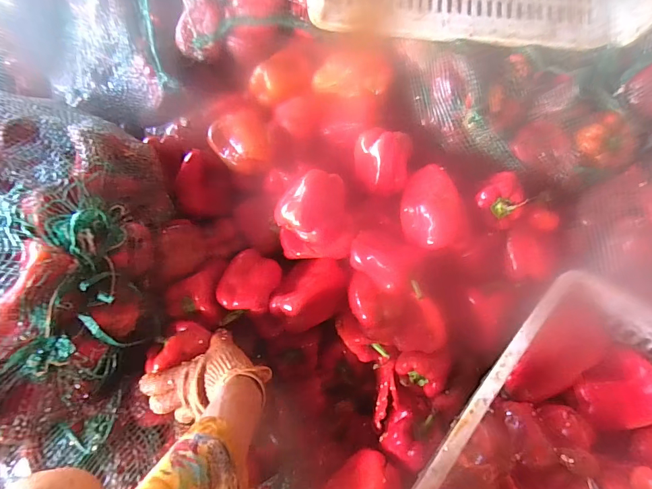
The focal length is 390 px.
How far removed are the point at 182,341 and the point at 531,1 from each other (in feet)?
2.405

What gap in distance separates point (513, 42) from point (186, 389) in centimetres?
68.6

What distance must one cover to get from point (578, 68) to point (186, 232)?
62.3 centimetres

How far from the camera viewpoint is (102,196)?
49.5cm

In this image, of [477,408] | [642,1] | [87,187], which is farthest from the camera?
[642,1]

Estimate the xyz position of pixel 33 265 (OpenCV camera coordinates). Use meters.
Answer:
(-0.319, 0.023, 0.427)

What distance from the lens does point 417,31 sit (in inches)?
24.67

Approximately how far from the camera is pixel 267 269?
56.5cm

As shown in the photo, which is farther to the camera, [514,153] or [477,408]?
[514,153]

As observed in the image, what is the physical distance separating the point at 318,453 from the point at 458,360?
240 millimetres

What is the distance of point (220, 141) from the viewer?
1.935 ft

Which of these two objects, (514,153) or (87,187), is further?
(514,153)

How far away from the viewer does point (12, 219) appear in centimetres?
43.7

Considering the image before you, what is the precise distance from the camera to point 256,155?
573mm

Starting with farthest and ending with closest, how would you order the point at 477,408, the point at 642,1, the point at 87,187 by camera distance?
the point at 642,1 > the point at 87,187 > the point at 477,408

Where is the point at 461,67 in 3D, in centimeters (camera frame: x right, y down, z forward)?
(20.5, -26.9, 59.5)

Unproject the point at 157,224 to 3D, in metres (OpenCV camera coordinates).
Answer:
(-0.239, -0.028, 0.556)

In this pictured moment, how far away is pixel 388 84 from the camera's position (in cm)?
63.2

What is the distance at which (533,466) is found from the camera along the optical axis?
0.409m

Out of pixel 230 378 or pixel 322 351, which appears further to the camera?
pixel 322 351

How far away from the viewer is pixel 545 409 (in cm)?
47.7

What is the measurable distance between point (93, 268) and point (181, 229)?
0.142 meters

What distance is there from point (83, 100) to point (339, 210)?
0.645 m
